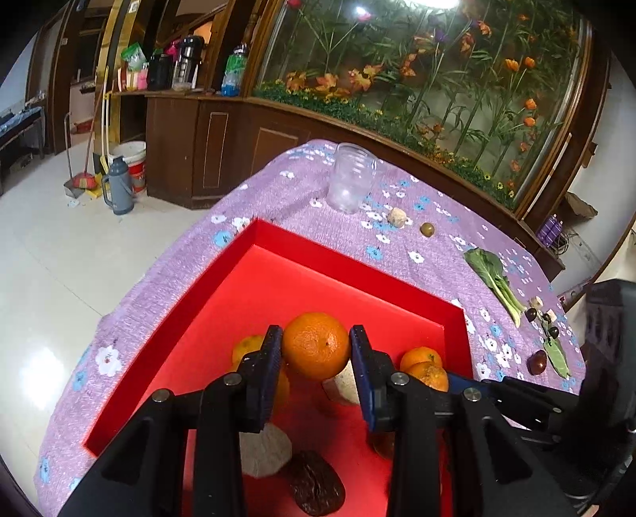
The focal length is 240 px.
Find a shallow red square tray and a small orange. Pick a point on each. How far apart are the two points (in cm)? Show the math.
Shallow red square tray: at (272, 275), depth ≈ 22.2 cm
Small orange: at (317, 347), depth ≈ 10.2 cm
Offset across the image ≈ 4.9 cm
Depth offset = 22.2 - 10.2 = 12.0 cm
Straight-line distance = √(offset across the image² + depth offset²) = √(4.9² + 12.0²) = 13.0 cm
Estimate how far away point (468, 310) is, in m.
0.28
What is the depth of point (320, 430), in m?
0.14
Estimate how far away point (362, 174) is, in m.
0.31
